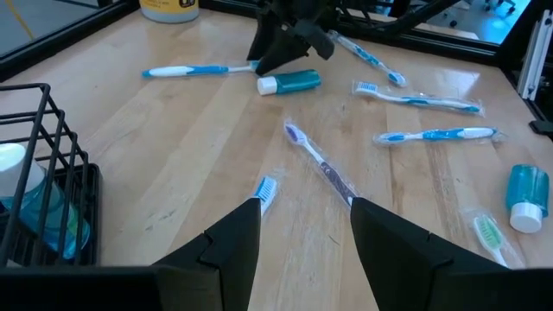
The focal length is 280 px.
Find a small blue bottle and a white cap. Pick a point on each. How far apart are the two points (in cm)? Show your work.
Small blue bottle: pixel (281, 83), depth: about 38.7 cm
White cap: pixel (527, 215), depth: about 26.2 cm
Gap in the image plane: about 28.1 cm
Depth gap = 38.7 - 26.2 = 12.5 cm
Straight-line distance = sqrt(gap in the image plane^2 + depth gap^2) = sqrt(28.1^2 + 12.5^2) = 30.8 cm
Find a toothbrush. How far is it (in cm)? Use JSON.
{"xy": [396, 78], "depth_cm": 44.5}
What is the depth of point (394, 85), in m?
0.45
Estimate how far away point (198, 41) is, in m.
0.48
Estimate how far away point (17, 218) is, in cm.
12.7
